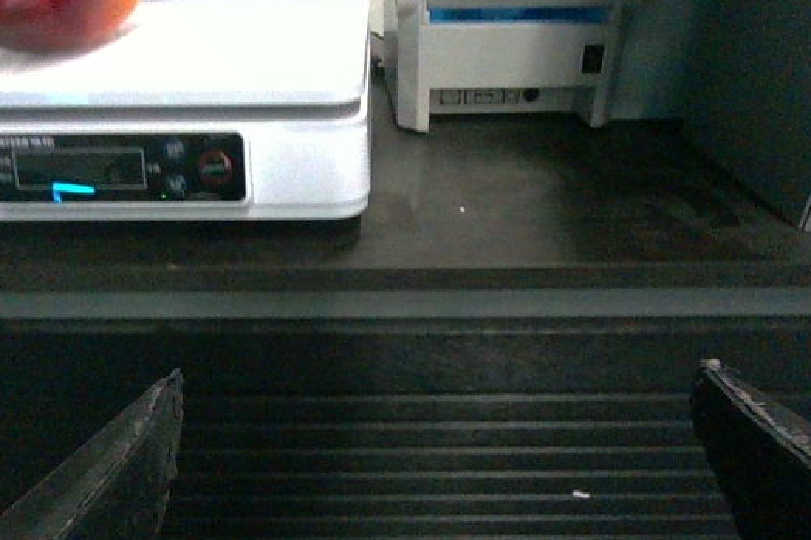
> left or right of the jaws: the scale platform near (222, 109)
left
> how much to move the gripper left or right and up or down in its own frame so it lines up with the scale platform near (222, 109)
left 87 mm, then down 24 mm
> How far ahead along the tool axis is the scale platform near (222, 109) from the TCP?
230 mm
